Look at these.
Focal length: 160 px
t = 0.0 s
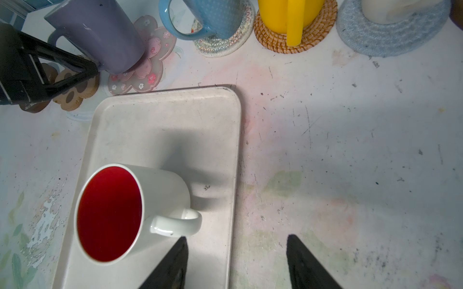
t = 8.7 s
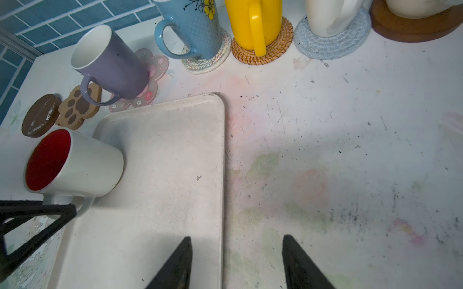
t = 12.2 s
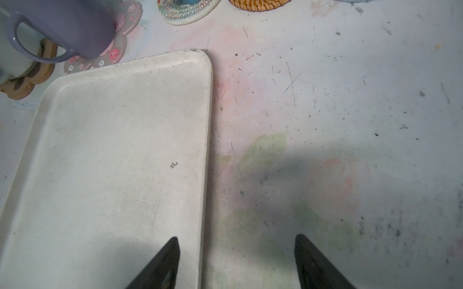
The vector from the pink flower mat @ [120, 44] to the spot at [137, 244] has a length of 26.6 cm.
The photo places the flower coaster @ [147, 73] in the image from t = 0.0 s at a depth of 28.8 cm.
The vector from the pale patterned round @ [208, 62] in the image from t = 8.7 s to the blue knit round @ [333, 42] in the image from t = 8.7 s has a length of 20.5 cm.
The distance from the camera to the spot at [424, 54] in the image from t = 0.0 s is 17.8 cm.
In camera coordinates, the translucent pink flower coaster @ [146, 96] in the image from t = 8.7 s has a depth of 32.8 cm.
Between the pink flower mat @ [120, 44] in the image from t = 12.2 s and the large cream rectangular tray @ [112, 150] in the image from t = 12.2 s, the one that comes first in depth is the large cream rectangular tray.
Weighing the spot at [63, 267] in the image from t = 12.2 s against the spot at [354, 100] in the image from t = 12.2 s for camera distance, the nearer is the spot at [354, 100] in the image from t = 12.2 s.
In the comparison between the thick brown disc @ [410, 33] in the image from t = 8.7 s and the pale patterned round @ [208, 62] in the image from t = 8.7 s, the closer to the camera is the thick brown disc.
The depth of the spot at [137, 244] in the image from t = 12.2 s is 16.2 cm.
